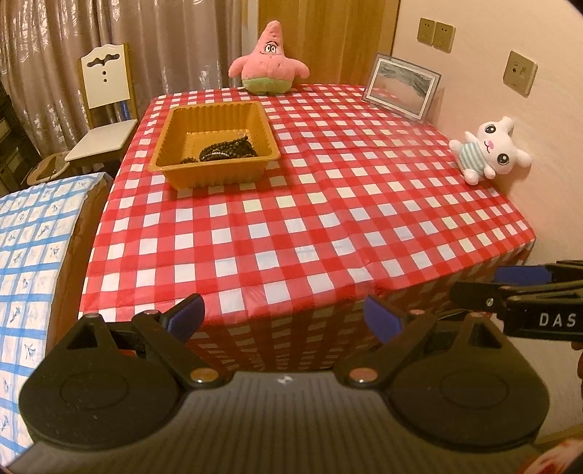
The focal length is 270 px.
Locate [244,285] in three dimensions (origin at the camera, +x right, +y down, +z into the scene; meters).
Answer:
(-0.049, 0.066, 0.323)

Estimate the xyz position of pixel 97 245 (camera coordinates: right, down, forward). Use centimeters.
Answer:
(-28.6, 2.3, 34.5)

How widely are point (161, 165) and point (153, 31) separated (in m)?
1.418

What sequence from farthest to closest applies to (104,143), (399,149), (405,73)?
(104,143), (405,73), (399,149)

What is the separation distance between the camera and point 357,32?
73.7cm

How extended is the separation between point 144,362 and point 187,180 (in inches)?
15.84

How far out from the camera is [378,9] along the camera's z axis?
2.195 ft

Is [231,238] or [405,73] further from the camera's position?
[405,73]

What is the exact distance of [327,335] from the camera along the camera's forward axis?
1.260 ft

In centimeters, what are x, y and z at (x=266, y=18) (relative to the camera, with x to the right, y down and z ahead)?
(-5.7, -66.6, 65.9)

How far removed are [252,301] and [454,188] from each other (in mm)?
466

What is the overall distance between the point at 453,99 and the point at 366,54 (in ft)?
1.258

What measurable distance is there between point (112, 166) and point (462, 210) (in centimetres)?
174.1

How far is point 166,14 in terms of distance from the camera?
1089 millimetres

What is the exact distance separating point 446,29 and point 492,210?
21.33 inches

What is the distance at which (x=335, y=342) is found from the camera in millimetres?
418

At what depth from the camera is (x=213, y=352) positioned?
34.0cm

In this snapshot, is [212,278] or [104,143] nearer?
[212,278]

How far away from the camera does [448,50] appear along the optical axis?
21.43 inches

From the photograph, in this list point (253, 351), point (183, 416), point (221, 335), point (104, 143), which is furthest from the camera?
point (104, 143)

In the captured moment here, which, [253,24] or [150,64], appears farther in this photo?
[150,64]

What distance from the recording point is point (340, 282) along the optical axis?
32.6 cm

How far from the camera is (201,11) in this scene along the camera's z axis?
1.134 metres
